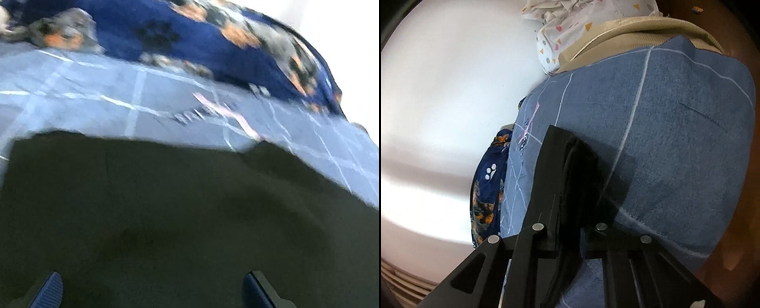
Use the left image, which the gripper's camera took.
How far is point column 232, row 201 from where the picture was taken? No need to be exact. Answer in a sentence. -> The distance between the lens and point column 232, row 201 is 21 cm.
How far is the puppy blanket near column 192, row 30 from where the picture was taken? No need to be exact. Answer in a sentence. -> The distance between the lens and the puppy blanket near column 192, row 30 is 43 cm.
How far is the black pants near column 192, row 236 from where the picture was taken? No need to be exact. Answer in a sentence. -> The distance between the lens and the black pants near column 192, row 236 is 17 cm.
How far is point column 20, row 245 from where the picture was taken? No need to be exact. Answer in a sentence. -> The distance between the lens and point column 20, row 245 is 12 cm.
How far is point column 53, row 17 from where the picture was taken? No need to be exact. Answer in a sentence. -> The distance between the lens and point column 53, row 17 is 38 cm.
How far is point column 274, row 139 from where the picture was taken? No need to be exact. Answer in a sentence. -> The distance between the lens and point column 274, row 139 is 38 cm.
